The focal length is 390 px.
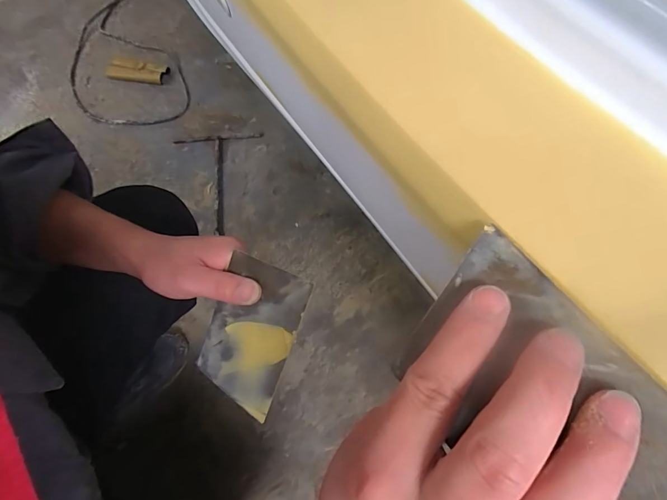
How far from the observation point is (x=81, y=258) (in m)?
0.354

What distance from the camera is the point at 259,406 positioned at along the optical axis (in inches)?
12.92

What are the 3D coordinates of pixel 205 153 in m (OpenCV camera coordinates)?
(-0.296, -0.223, 0.893)

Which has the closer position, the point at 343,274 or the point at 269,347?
the point at 269,347

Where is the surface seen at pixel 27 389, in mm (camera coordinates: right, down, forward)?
(-215, 98, 272)

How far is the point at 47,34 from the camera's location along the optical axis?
109.2 centimetres

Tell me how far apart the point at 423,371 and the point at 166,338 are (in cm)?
63.1

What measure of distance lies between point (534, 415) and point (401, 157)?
0.405ft

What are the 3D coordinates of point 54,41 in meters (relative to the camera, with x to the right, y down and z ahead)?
(-0.781, -0.583, 1.083)

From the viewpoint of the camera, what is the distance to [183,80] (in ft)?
3.343

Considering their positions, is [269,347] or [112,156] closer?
[269,347]

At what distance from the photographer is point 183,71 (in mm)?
1034

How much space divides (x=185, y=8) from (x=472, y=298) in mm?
1312

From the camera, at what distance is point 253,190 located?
87.4 centimetres

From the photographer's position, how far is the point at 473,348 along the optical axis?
14.6cm

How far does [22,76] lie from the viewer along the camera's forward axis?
1.009 m

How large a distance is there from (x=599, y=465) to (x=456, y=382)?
0.155 ft

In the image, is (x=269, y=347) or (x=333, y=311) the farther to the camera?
(x=333, y=311)

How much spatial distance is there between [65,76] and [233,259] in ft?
3.465

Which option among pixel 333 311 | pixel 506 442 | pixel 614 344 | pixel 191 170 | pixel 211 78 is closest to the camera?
pixel 506 442

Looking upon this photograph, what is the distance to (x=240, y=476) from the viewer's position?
2.075 ft

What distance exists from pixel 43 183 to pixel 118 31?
95.0cm

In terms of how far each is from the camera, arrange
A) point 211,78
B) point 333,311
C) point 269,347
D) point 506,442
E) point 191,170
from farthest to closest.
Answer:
1. point 211,78
2. point 191,170
3. point 333,311
4. point 269,347
5. point 506,442
